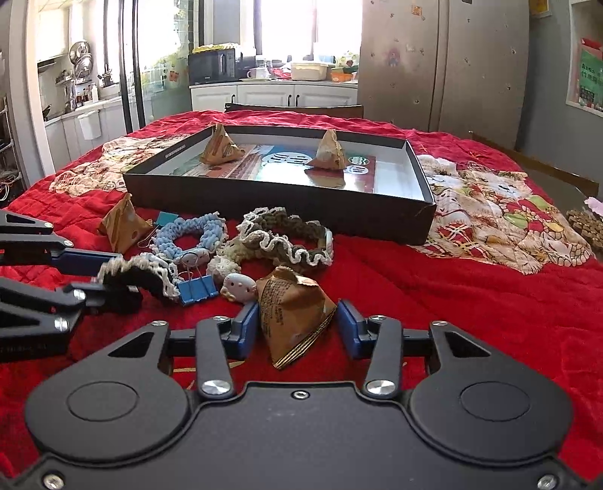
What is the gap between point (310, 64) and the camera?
1743 mm

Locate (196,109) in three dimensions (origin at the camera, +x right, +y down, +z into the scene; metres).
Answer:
(-0.847, -1.053, 2.034)

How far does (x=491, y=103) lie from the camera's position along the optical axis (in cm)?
107.5

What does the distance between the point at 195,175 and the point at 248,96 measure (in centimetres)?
179.5

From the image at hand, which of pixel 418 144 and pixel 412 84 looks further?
pixel 412 84

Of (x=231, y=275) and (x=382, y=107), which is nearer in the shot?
(x=231, y=275)

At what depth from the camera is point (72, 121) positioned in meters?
2.314

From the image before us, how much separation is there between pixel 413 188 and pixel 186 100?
2.410m

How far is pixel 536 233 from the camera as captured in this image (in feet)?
0.812

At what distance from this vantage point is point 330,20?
1739 mm

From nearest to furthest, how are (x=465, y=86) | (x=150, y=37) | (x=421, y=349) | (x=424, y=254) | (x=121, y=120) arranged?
1. (x=421, y=349)
2. (x=424, y=254)
3. (x=465, y=86)
4. (x=150, y=37)
5. (x=121, y=120)

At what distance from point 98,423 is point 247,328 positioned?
0.072 metres

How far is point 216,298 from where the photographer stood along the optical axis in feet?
0.584

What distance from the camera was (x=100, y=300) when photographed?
0.428 feet

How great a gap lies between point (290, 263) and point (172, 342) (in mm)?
115

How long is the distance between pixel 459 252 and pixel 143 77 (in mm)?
2248

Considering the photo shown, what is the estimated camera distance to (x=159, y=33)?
1562 millimetres

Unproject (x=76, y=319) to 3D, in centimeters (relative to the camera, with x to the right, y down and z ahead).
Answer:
(-11.2, 4.2, 10.4)

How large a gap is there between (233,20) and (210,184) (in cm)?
251.0

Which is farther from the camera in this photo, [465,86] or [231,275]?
[465,86]

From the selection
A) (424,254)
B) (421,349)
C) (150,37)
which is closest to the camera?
(421,349)

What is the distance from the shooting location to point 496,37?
0.865 m

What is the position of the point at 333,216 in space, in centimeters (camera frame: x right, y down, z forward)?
(2.9, -1.7, 23.4)
